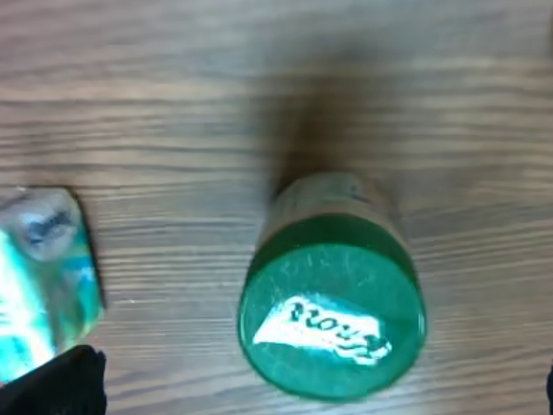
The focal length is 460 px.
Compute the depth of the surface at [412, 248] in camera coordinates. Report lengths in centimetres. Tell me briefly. I'd estimate 23.0cm.
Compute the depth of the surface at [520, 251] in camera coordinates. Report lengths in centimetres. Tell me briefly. I'd estimate 22.4cm.
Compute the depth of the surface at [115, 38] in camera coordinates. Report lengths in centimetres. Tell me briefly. I'd estimate 21.1cm.
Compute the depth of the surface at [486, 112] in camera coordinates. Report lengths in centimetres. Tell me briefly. I'd estimate 20.2cm.
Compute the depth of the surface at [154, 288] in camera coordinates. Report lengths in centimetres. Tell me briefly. I'd estimate 25.5cm.
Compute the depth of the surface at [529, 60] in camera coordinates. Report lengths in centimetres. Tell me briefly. I'd estimate 19.2cm.
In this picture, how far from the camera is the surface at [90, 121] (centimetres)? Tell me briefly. Roughly 22.6cm.
